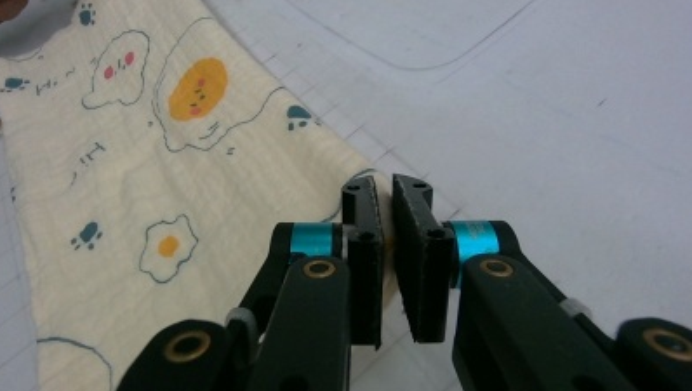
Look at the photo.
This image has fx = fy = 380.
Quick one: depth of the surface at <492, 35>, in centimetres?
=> 17.6 centimetres.
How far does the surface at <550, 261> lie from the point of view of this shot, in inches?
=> 4.8 inches.
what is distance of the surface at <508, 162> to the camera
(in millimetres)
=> 143 millimetres.
